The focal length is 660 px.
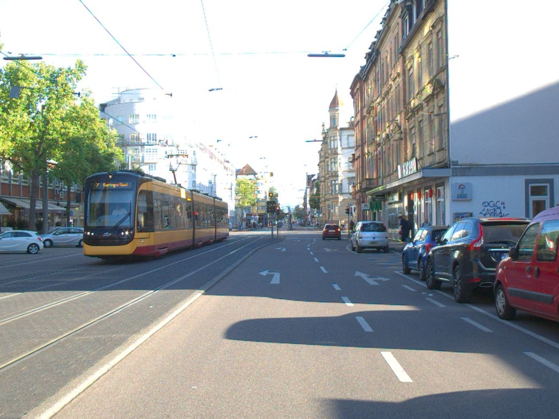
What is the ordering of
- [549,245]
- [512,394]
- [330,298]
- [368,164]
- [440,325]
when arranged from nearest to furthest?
[512,394], [549,245], [440,325], [330,298], [368,164]

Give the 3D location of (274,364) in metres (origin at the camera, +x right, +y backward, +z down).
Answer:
(-0.06, -7.72, 1.75)

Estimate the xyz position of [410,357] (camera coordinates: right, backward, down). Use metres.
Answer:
(1.65, -8.17, 1.77)

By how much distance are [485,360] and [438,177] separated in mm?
25880

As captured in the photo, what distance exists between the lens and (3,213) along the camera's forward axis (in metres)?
56.8

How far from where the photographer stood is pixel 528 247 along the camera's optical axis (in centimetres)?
985

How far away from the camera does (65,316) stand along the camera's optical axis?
11932 mm

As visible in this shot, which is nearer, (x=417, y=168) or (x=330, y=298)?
(x=330, y=298)

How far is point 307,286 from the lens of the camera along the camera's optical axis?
17198 mm

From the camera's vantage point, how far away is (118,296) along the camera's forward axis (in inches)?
595

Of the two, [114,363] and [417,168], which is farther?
[417,168]

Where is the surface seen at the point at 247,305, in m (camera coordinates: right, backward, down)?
(-0.64, -13.21, 1.85)

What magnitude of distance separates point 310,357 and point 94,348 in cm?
288

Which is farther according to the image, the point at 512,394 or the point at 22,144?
the point at 22,144

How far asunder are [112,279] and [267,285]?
17.7 ft

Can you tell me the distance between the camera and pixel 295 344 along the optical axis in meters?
9.12

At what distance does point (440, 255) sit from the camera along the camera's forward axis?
1508 centimetres

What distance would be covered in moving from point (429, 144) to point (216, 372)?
1261 inches

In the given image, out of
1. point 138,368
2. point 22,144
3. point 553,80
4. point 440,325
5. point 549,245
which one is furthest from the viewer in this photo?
point 22,144

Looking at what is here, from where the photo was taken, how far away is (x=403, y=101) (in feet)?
148

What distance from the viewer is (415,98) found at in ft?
133

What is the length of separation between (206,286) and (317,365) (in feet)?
30.3

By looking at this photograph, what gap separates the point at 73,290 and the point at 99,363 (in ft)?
31.3
